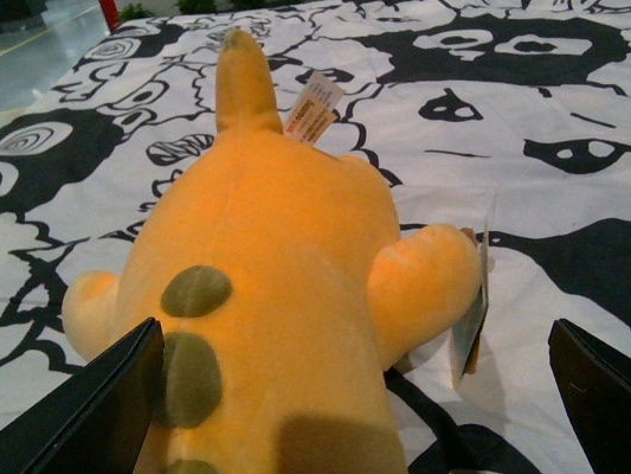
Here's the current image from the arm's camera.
### Is the gap between the fingertips and the plush toy smaller than 7 cm? Answer yes or no.
yes

